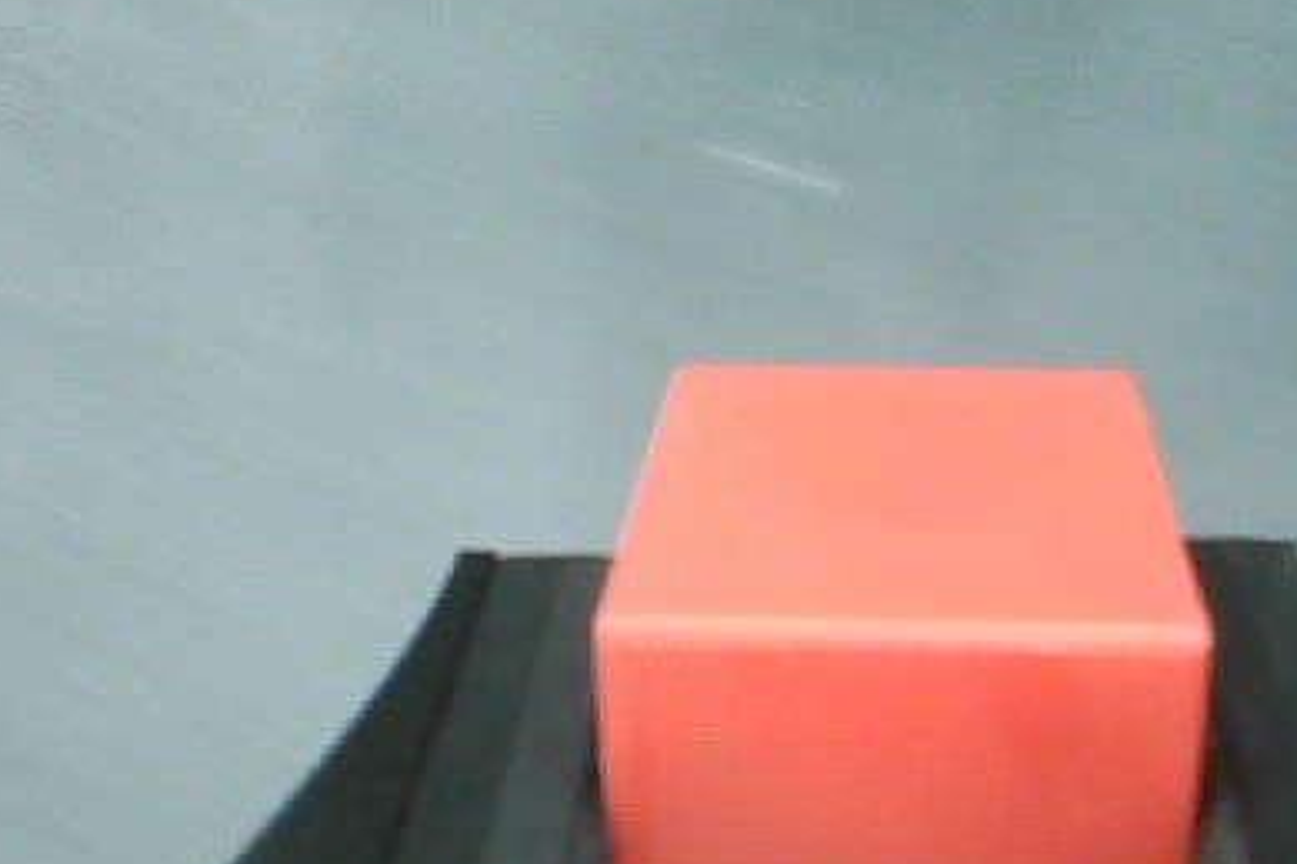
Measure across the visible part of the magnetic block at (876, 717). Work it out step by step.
Actual size ≈ 3.3 cm
Edges: (601, 717), (1201, 717)
Size in the image = 1201 - 601 = 600 px
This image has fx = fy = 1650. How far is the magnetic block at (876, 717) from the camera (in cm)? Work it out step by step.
Distance = focal length × actual size / size in the image = 1650 × 3.3 / 600 = 9.1 cm
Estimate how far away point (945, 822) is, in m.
0.094
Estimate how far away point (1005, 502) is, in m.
0.103
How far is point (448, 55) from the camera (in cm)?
22.7
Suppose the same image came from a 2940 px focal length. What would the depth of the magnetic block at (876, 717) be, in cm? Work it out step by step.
Distance = focal length × actual size / size in the image = 2940 × 3.3 / 600 = 16.2 cm
